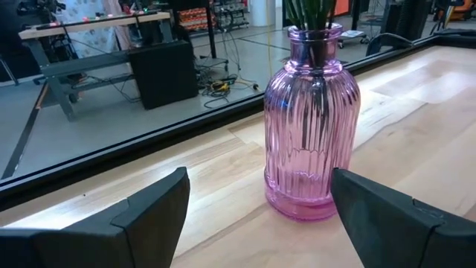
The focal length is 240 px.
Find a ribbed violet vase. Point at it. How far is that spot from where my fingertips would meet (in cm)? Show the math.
Where the fingertips would meet: at (262, 178), depth ≈ 11.0 cm
Ribbed violet vase: at (311, 94), depth ≈ 14.1 cm
Forward = object depth − fingertip depth = 14.1 − 11.0 = 3.1 cm
Right of the fingertips ≈ 3.1 cm
Down from the fingertips ≈ -4.4 cm
Total distance = √(forward² + right² + down²) = √(3.1² + 3.1² + (-4.4)²) = 6.2 cm
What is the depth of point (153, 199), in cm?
7.4
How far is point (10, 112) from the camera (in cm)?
271.5
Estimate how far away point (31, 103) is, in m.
2.889
